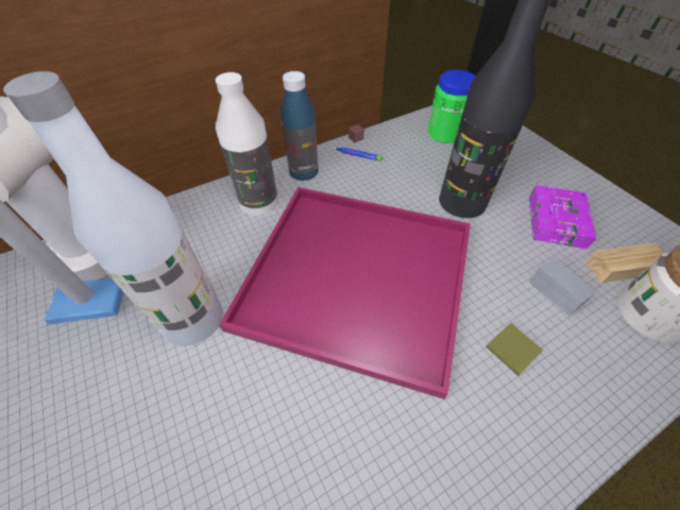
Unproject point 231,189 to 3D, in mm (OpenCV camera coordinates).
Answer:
(-182, -109, 607)

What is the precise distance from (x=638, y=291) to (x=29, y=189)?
2.285 feet

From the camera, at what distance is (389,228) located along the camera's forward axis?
21.53 inches

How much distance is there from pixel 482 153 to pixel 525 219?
15.6 centimetres

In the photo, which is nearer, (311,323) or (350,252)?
(311,323)

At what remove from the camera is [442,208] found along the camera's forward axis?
0.58 metres

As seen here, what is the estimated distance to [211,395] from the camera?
40.2cm

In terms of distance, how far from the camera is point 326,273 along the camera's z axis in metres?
0.50

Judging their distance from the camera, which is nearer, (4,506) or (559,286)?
(4,506)

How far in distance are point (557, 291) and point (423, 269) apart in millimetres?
166

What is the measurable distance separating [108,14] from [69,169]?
60.5 cm

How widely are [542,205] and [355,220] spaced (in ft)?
0.91

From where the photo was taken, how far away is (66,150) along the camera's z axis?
245mm

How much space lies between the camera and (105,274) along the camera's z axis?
496 millimetres

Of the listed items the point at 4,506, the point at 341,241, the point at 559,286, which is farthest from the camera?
the point at 341,241

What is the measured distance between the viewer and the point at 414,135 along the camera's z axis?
0.70 m

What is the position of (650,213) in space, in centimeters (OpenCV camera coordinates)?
(48.5, -6.5, 56.8)

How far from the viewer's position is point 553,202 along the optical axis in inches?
21.48

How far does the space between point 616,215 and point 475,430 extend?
422 mm

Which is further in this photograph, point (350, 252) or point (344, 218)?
point (344, 218)

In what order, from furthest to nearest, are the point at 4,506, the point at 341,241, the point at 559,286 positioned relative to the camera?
the point at 341,241, the point at 559,286, the point at 4,506

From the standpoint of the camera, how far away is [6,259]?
1.705 feet

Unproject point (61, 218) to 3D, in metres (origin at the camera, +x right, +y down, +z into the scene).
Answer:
(-0.331, -0.044, 0.433)
